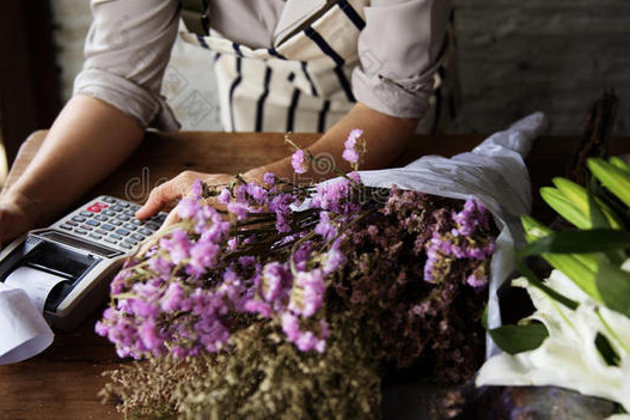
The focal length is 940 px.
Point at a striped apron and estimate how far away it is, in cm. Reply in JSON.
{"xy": [291, 73], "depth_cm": 115.8}
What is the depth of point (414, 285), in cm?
65.7
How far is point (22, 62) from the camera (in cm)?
149.4
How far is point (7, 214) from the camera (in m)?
0.830
